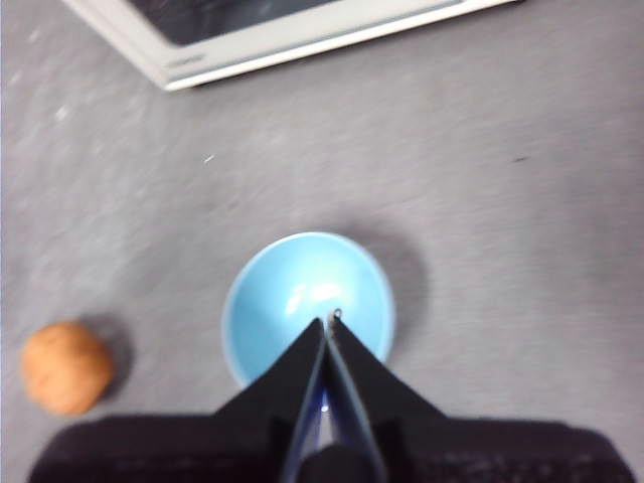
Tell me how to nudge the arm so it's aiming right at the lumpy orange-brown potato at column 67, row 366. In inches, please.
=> left 8.3 inches; down 6.1 inches
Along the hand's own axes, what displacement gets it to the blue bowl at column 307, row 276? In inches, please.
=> left 0.7 inches; down 3.2 inches; forward 7.9 inches
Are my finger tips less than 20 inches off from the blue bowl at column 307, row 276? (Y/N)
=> Y
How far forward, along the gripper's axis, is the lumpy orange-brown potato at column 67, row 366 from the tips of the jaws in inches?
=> roughly 7.5 inches
